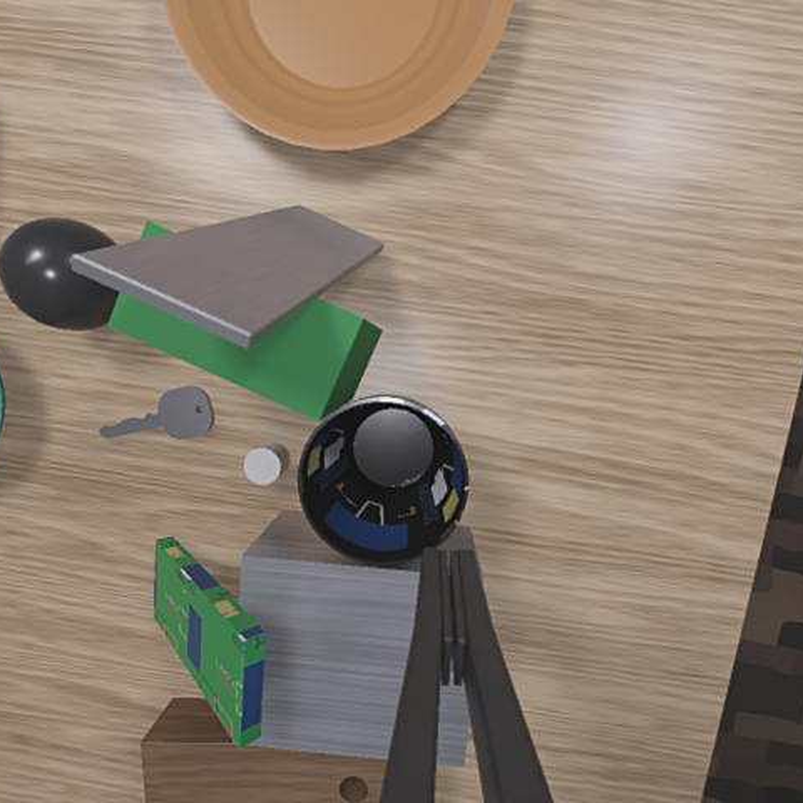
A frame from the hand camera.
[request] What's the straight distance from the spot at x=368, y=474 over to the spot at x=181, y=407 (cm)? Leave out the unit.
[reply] 10.2
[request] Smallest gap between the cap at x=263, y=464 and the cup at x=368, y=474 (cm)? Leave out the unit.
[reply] 2.7
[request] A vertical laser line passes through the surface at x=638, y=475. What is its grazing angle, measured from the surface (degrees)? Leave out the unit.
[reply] 90
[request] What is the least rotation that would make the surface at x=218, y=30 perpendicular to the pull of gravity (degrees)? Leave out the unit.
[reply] 24
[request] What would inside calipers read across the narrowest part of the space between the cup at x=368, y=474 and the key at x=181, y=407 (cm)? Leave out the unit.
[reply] 6.8
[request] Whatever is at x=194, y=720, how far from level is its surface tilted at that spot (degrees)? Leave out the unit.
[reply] 90
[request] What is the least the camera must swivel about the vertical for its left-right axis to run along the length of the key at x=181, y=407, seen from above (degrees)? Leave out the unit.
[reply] 13
